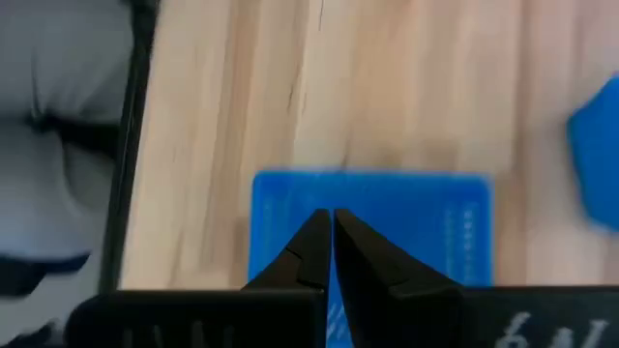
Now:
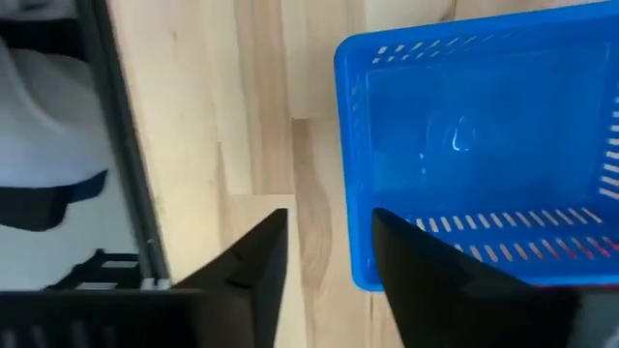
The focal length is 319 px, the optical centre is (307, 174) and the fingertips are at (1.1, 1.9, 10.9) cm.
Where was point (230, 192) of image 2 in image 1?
[182, 267]
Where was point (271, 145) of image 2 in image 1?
[219, 234]
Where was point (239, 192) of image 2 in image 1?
[189, 266]
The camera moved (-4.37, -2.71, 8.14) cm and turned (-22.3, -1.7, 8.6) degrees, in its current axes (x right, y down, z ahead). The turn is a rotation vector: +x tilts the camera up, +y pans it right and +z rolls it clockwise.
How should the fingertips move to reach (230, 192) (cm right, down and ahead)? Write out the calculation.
Match in image 1: (182, 267)
Lens distortion: small
With the camera's turn undone = (182, 267) rotated by (22.3, 1.7, -8.6) degrees = (203, 156)
Disparity in y = 156 − 192 = -36 px
Pixels from centre = 156 − 174 = -18 px
Depth = (focal length × move down − pixels from centre × move ahead) / disparity = (319 × (-2.71) − (-18) × 8.14) / (-36) = (-864.49 − (-146.52)) / (-36) = -717.97 / (-36) = 19.9 cm
Right of the camera = (x − centre x) × depth / focal length = (230 − 307) × 19.9 / 319 = -4.8 cm
Down from the camera = (y − centre y) × depth / focal length = (192 − 174) × 19.9 / 319 = 1.1 cm
Offset = (right, down, depth) − fingertips = (-4.8, 1.1, 19.9) − (1.1, 1.9, 10.9) = (-5.9, -0.8, 9.0) cm
Between the fingers? no
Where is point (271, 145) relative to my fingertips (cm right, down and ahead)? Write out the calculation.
Match in image 1: (219, 234)
Lens distortion: small
With the camera's turn undone = (219, 234) rotated by (22.3, 1.7, -8.6) degrees = (230, 121)
Disparity in x = 230 − 271 = -41 px
Pixels from centre = 230 − 307 = -77 px
Depth = (focal length × move right − pixels from centre × move ahead) / disparity = (319 × (-4.37) − (-77) × 8.14) / (-41) = (-1394.03 − (-626.78)) / (-41) = -767.25 / (-41) = 18.7 cm
Right of the camera = (x − centre x) × depth / focal length = (271 − 307) × 18.7 / 319 = -2.1 cm
Down from the camera = (y − centre y) × depth / focal length = (145 − 174) × 18.7 / 319 = -1.7 cm
Offset = (right, down, depth) − fingertips = (-2.1, -1.7, 18.7) − (1.1, 1.9, 10.9) = (-3.2, -3.6, 7.8) cm
Between the fingers? no
